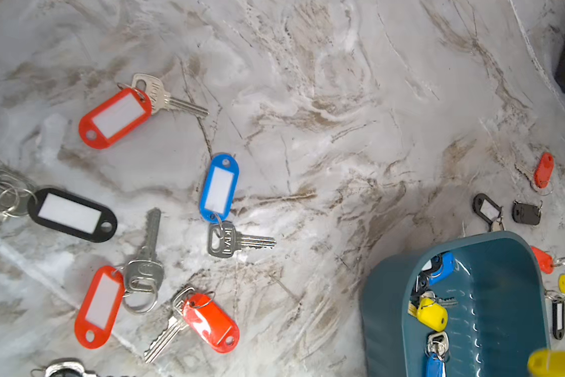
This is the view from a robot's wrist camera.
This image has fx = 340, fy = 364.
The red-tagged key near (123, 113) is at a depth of 22.0cm.
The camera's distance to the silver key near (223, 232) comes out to 24.5cm.
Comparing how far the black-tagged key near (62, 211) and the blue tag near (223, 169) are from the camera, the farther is the blue tag.
